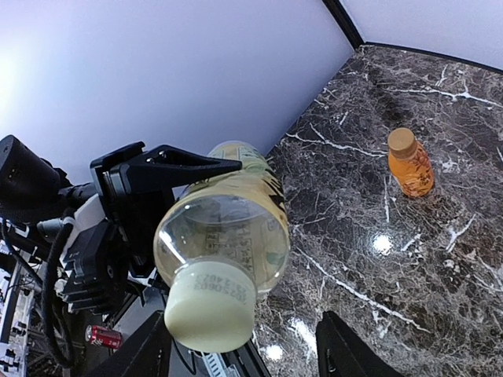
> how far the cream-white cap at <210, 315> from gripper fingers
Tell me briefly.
Looks like 1.0 in.
